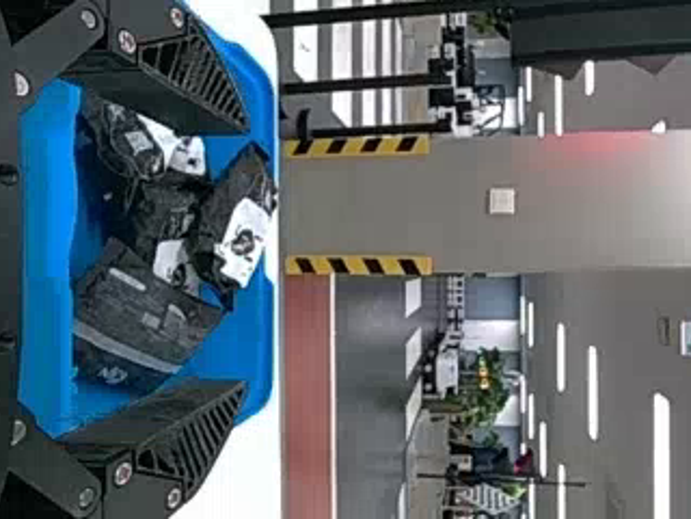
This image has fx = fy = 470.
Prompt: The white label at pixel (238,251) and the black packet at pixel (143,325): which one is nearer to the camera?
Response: the black packet

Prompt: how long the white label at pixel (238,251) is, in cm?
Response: 6.6 centimetres

